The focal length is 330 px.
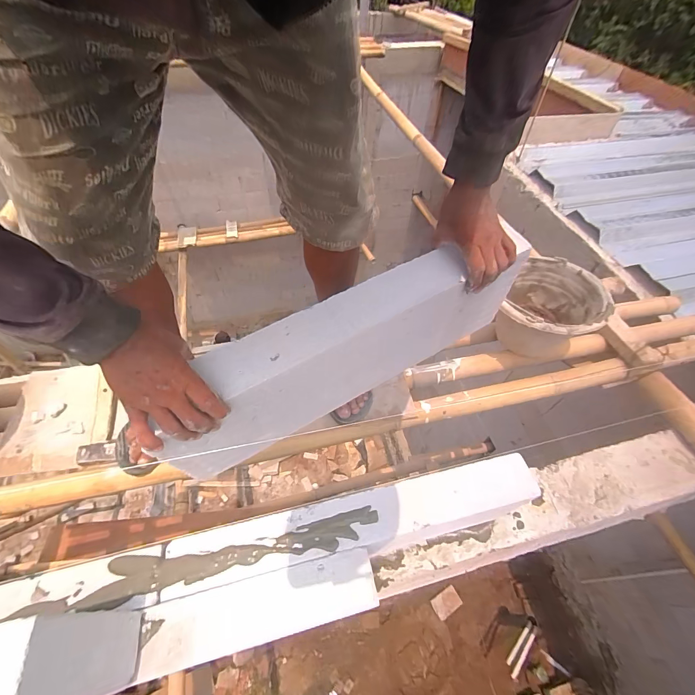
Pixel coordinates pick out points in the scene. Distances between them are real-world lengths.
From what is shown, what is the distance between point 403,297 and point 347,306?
8.2cm

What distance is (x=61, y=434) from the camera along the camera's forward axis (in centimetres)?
69.8

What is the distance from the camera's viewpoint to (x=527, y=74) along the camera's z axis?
1.190 feet

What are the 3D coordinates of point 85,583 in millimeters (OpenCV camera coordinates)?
(-365, 329, 463)

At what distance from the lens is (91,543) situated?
1.857 m

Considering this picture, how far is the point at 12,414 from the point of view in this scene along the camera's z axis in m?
0.725

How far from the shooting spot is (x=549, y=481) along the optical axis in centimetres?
75.8

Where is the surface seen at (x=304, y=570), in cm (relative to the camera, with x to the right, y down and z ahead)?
(-6.1, 32.0, 47.6)

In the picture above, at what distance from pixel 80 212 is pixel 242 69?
24.7cm

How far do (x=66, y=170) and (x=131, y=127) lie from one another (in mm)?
88

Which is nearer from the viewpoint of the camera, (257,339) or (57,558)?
(257,339)

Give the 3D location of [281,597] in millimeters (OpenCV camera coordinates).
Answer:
(-90, 345, 458)

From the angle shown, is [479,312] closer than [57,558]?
Yes

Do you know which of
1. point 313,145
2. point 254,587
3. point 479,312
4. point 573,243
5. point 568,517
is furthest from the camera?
point 573,243

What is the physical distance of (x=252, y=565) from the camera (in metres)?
0.480

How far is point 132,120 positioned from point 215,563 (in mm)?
580

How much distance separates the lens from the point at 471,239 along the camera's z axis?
0.453m

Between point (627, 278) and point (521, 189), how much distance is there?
685 millimetres

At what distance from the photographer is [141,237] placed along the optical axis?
1.515 ft

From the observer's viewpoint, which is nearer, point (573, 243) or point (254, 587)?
point (254, 587)

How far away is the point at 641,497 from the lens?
0.714 metres

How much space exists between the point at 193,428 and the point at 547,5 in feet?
1.805

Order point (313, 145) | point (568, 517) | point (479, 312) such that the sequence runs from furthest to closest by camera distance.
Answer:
point (568, 517) → point (479, 312) → point (313, 145)
